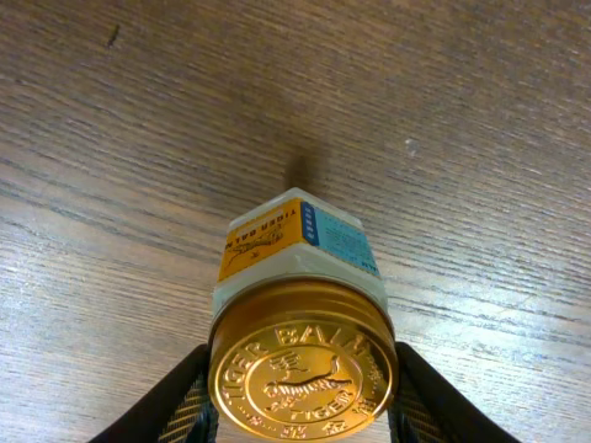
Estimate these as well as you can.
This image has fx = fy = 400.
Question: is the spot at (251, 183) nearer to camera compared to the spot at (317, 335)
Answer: no

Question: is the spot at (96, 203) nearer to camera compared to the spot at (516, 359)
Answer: yes

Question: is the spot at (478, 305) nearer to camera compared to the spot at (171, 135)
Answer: no

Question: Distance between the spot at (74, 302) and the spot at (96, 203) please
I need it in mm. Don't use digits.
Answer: forty-four millimetres

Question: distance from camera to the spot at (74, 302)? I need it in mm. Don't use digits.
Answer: one hundred fifty-five millimetres

